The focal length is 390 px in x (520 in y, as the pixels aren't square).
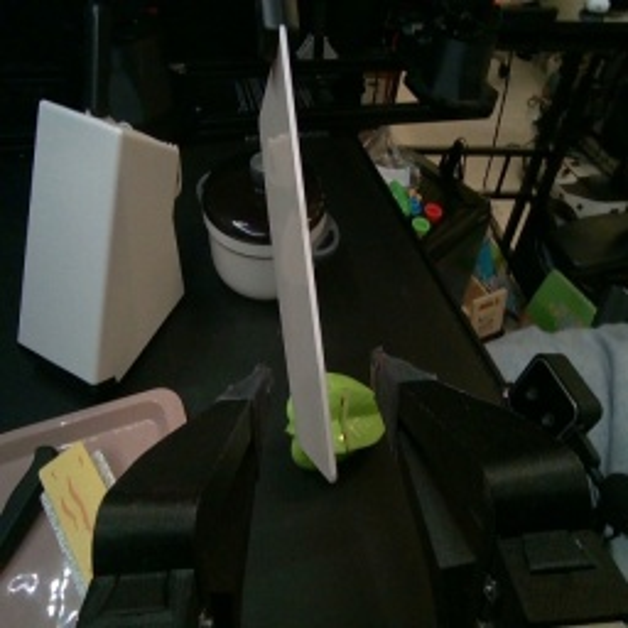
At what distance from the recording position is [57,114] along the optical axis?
27.2cm

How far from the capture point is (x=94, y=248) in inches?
10.99

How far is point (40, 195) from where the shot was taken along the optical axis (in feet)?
0.932

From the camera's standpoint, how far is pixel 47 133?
0.276 metres

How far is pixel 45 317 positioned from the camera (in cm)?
29.6

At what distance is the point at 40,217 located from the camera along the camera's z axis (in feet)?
0.940

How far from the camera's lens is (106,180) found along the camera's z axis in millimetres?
271

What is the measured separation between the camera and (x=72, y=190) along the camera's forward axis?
278mm

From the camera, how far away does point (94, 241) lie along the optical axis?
0.278 meters
